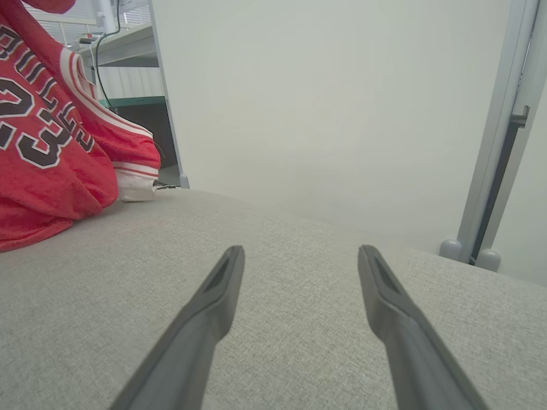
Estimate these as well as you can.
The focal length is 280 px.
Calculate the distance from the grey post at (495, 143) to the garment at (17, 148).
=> 0.683 m
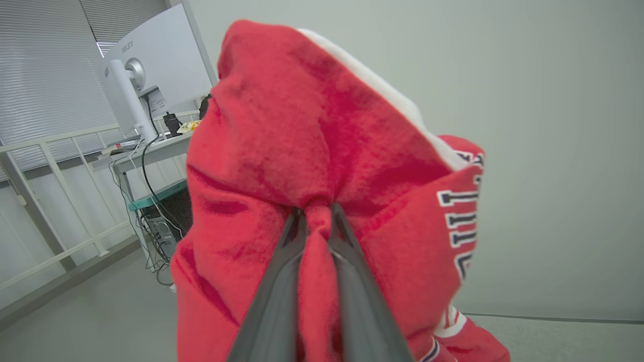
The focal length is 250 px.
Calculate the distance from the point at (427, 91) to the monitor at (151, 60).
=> 1.098 m
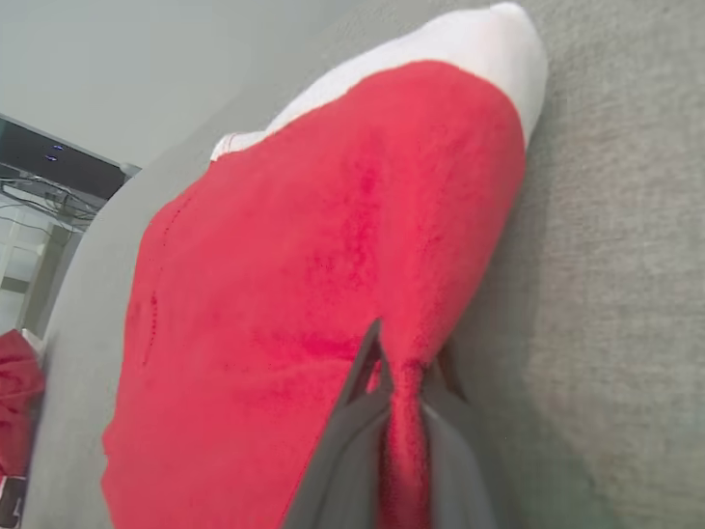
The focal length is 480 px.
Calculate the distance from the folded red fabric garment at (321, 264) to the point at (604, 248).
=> 0.064 m
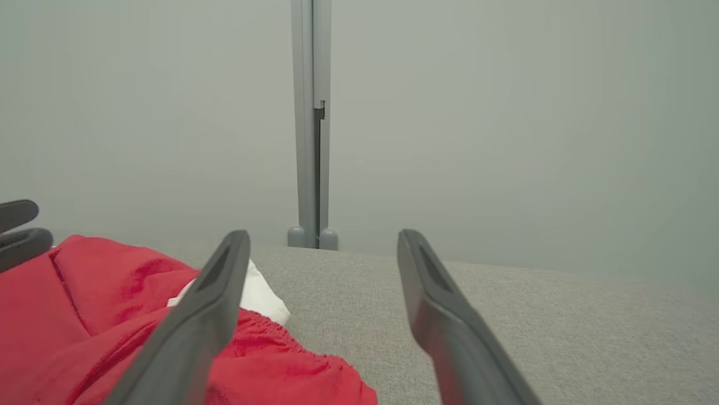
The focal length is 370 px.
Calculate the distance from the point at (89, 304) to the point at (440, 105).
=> 0.592 m
